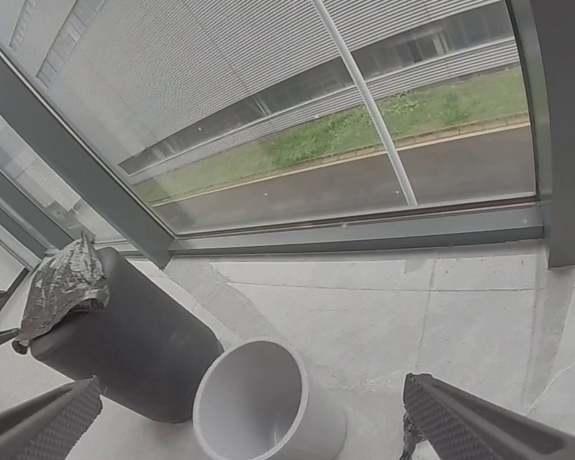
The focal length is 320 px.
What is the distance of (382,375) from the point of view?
0.66 meters

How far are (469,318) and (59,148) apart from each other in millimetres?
1398

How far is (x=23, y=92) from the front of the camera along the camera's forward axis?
88.2 cm

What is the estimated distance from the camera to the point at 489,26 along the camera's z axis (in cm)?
43.4

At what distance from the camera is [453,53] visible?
49.6 cm

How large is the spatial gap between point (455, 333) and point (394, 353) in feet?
0.45

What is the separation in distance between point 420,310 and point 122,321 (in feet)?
2.16

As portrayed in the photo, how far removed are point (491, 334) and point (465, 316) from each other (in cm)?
7.0

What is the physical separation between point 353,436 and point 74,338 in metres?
0.60

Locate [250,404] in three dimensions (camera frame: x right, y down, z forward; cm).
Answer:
(-7.1, 36.5, 62.6)

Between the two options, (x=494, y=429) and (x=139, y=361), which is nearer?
(x=494, y=429)

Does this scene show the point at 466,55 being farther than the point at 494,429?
Yes

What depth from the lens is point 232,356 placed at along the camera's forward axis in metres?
0.59

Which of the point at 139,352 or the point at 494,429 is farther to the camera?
the point at 139,352

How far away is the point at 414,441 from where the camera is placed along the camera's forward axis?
19.05 inches

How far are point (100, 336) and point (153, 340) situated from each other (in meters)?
0.12

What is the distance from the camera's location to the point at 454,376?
0.58 meters

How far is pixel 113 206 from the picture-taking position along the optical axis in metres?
1.21

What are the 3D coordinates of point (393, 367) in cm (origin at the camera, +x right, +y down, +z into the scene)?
(23.2, 29.4, 65.7)

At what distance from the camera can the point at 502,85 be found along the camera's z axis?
0.50m

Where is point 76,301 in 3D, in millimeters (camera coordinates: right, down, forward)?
(-407, 144, 541)
